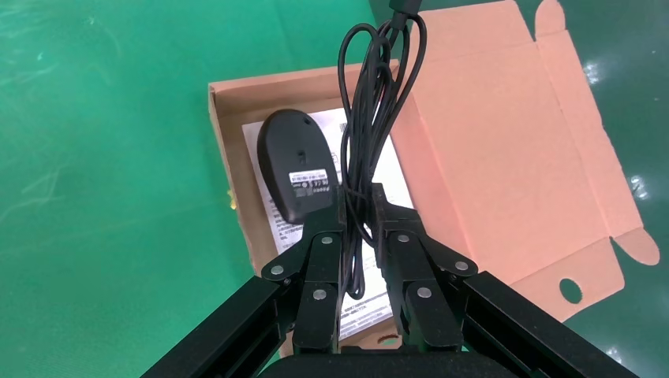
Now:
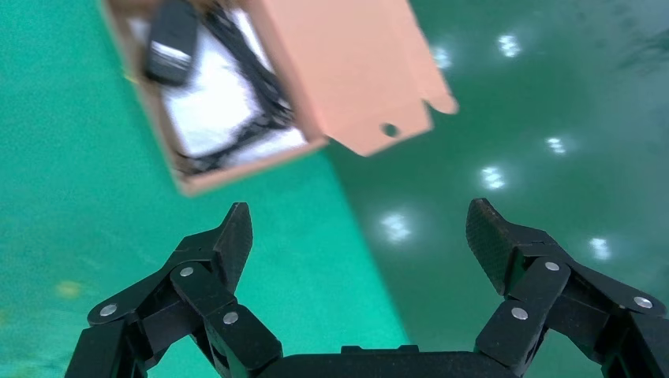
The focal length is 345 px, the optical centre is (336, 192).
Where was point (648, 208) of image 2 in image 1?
out of view
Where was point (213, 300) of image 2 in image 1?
on the gripper
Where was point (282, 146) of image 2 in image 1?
hidden
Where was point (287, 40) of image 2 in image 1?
[441, 163]
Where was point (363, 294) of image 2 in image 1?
out of view
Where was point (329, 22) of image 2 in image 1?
[495, 133]
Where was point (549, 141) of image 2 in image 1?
out of view
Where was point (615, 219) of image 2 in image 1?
out of view
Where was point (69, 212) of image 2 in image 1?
out of view
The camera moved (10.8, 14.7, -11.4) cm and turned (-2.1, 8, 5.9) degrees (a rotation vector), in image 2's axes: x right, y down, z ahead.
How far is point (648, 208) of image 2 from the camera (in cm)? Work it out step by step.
Match in image 1: out of view, so can't triangulate
Estimated depth ≈ 81.4 cm
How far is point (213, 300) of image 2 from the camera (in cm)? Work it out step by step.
Match in image 1: it moves with the camera, so can't triangulate
Estimated depth ≈ 8.8 cm
